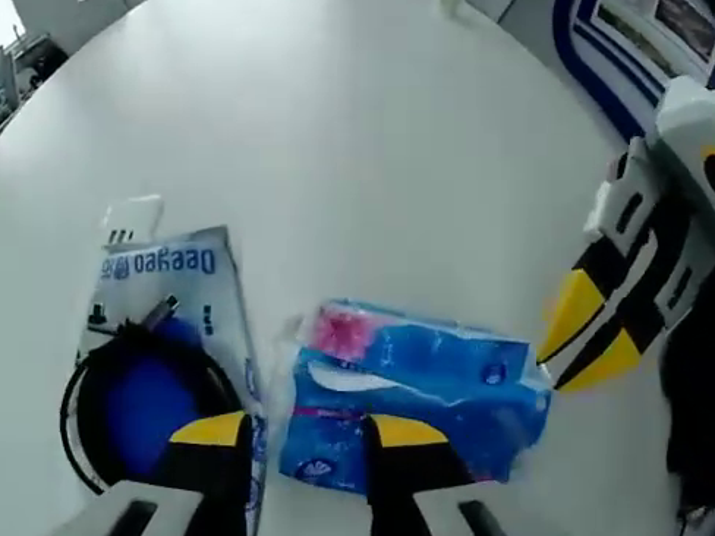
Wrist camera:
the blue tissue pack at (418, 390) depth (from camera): 13.6 centimeters
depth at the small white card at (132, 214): 22.6 centimeters
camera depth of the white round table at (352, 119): 27.1 centimeters
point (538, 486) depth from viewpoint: 14.5 centimeters
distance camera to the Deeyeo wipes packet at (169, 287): 18.6 centimeters
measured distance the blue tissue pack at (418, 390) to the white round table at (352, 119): 24.1 centimeters
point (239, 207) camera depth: 22.7 centimeters
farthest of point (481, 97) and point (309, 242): point (481, 97)
